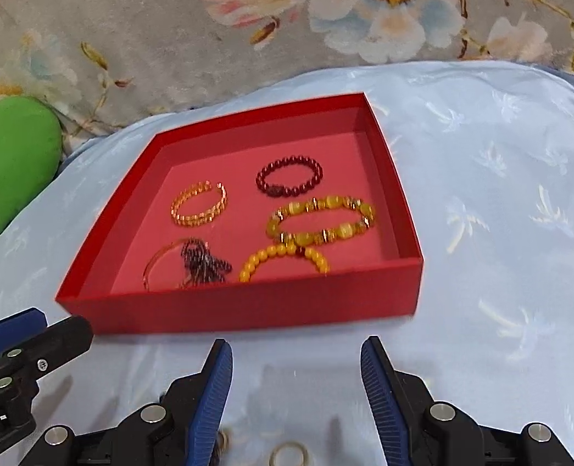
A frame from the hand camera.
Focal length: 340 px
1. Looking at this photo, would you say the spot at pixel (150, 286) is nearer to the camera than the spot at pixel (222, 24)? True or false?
True
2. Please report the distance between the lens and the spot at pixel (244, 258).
10.0 in
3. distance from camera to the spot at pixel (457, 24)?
15.3 in
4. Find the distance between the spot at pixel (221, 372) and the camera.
4.0 in
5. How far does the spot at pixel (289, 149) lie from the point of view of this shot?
14.2 in
